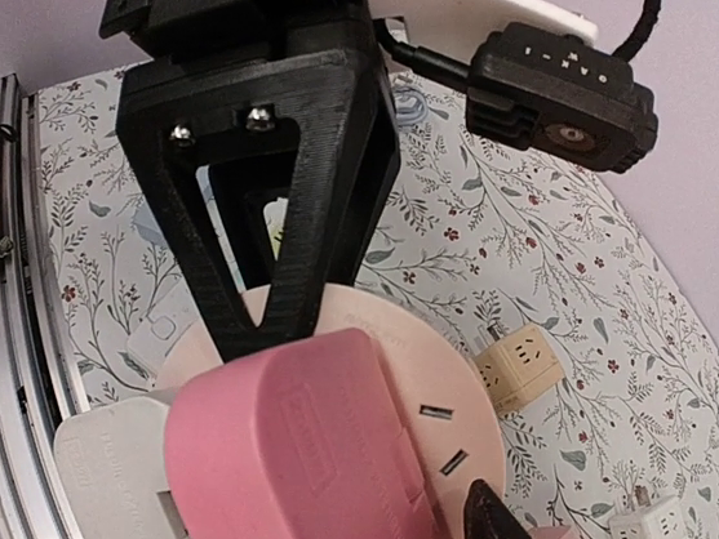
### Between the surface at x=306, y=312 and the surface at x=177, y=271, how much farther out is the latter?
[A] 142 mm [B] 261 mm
B

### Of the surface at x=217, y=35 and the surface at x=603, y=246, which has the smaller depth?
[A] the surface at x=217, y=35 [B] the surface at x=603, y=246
A

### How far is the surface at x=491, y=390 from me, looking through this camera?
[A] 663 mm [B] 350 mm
B

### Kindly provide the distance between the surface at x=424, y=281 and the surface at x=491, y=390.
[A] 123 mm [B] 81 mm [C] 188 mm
A

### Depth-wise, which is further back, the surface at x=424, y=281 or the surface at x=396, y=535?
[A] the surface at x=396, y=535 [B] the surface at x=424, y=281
B

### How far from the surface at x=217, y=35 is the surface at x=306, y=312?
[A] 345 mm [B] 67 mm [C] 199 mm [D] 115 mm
B

